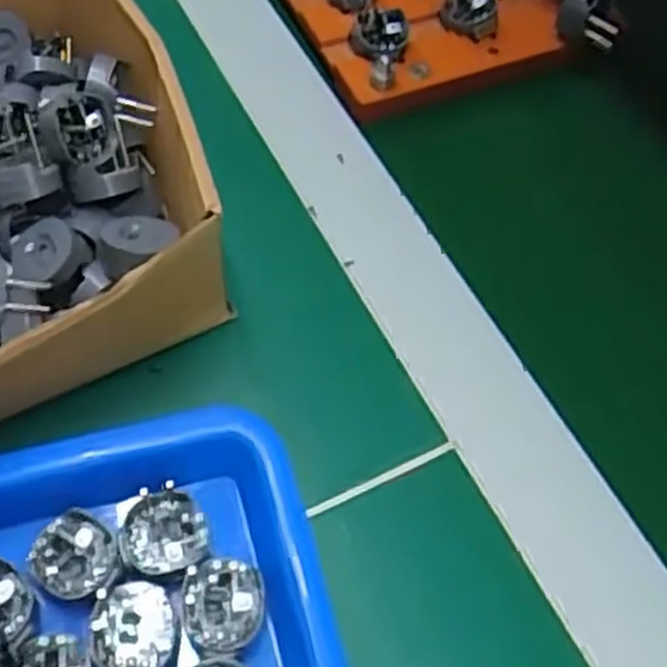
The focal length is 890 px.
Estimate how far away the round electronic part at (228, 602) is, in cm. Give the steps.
Edges: (222, 558), (222, 655)
True span ≈ 2.9 cm
Span in the image = 655 - 558 = 97 px
Depth = focal length × true span / span in the image = 890 × 2.9 / 97 = 26.6 cm
